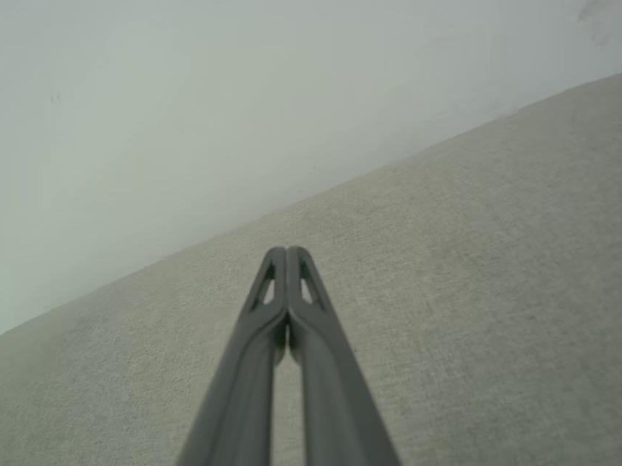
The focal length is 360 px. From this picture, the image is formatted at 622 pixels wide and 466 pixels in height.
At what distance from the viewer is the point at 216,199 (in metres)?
0.62

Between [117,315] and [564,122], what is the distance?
0.49m

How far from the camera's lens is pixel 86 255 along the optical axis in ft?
2.24

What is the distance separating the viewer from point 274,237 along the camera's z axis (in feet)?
1.24

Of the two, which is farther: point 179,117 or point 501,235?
point 179,117

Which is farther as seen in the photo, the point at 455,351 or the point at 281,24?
the point at 281,24

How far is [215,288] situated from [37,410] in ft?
0.66

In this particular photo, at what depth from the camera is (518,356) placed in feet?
0.60

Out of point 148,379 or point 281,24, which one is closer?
point 148,379

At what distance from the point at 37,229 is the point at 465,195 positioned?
29.29 inches

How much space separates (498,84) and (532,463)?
539 mm

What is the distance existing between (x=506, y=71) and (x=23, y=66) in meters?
0.72

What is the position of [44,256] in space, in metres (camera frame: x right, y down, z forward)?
(-0.545, 0.048, 0.684)

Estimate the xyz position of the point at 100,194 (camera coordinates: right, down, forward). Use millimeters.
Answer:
(-378, -70, 614)

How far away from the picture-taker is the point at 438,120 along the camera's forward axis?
1.868 ft

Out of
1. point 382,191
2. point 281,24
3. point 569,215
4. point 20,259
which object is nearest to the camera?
point 569,215

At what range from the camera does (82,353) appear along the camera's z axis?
1.164 feet

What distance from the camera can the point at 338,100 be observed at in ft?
1.79

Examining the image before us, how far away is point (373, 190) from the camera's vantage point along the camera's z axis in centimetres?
38.0

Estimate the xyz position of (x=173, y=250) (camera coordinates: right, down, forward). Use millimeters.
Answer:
(-268, 33, 678)

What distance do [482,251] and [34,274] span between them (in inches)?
33.17

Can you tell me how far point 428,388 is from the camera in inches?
7.29

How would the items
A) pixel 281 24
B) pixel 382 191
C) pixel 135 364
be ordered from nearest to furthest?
pixel 135 364 → pixel 382 191 → pixel 281 24
